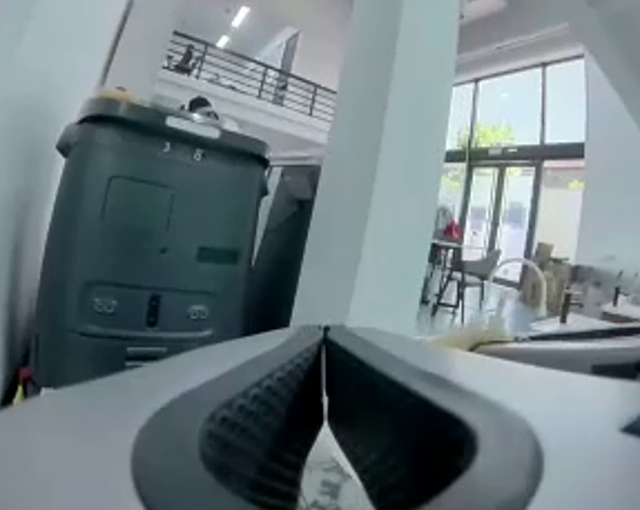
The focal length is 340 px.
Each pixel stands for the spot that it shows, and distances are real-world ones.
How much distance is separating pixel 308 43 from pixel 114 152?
520.9 cm

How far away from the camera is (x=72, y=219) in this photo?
682mm

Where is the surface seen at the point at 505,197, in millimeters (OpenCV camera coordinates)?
(3439, -941, 5749)

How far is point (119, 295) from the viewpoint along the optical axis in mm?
755

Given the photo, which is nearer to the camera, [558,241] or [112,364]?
[112,364]

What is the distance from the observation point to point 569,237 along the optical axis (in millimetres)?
4765

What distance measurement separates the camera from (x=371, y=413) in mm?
94

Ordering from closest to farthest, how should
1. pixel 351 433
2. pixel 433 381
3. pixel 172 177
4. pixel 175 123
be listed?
1. pixel 433 381
2. pixel 351 433
3. pixel 175 123
4. pixel 172 177

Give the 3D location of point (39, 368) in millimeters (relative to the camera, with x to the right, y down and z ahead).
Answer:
(-694, 328, 726)

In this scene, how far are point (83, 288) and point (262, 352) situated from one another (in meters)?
0.819

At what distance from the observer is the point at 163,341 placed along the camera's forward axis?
2.741 feet

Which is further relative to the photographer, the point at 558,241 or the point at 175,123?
the point at 558,241

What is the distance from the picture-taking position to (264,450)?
90 millimetres

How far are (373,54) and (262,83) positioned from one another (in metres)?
5.573

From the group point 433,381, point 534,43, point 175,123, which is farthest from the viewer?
point 534,43

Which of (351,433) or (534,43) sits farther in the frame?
(534,43)

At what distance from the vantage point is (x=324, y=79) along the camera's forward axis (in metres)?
5.120

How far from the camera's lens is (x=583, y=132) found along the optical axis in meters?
4.478

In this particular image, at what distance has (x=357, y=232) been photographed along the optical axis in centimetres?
70.9

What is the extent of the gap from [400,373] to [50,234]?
0.922 m

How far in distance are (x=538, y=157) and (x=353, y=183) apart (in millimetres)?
6008

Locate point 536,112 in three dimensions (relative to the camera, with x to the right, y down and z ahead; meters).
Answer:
(4.012, -2.409, 5.138)

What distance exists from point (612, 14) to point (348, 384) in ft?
9.614
